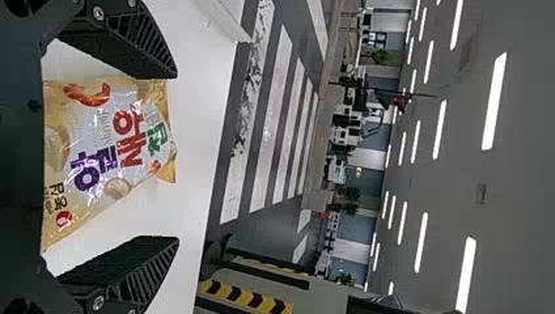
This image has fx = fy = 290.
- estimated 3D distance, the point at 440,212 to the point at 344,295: 3.4 m
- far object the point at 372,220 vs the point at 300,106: the point at 372,220
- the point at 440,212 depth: 5.1 m
